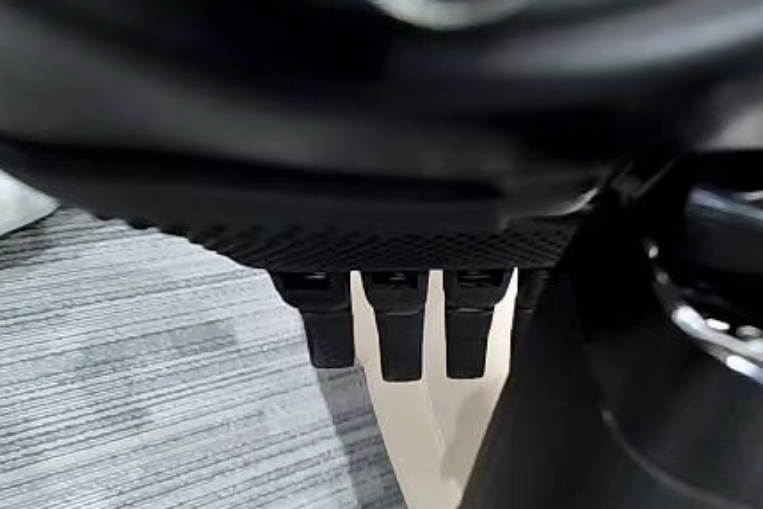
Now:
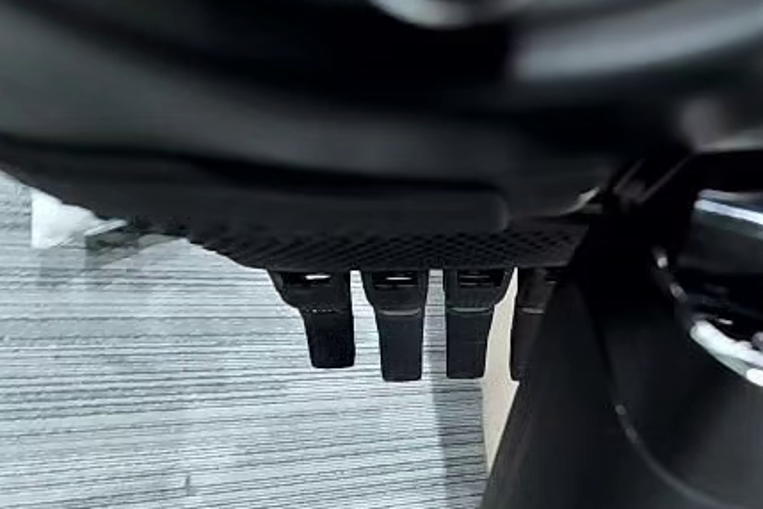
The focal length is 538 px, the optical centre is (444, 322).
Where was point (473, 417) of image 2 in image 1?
[366, 400]
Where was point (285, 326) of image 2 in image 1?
[135, 348]
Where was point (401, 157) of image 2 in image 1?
on the gripper
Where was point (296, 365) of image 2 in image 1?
[156, 387]
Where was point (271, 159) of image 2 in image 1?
on the gripper
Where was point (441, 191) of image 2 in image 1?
on the gripper
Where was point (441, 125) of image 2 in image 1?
on the gripper
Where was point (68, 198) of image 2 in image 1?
on the gripper
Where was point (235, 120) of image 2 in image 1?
on the gripper
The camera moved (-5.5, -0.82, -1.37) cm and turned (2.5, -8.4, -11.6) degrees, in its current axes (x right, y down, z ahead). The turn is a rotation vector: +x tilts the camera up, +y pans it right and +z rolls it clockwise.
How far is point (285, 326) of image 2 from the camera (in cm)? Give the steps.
Same point in image 1: (135, 348)
Lens distortion: small
Corrected for the turn = (135, 348) rotated by (-2.5, 8.4, 11.6) degrees = (231, 318)
Shift in x = 231 − 285 = -54 px
Pixels from centre = 231 − 444 = -213 px
Depth = (focal length × move right − pixels from centre × move ahead) / shift = (538 × (-5.5) − (-213) × (-1.37)) / (-54) = (-2959 − 291.81) / (-54) = -3250.81 / (-54) = 60.2 cm
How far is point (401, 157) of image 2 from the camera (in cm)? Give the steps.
Same point in image 1: it moves with the camera, so can't triangulate
Estimated depth ≈ 6.3 cm
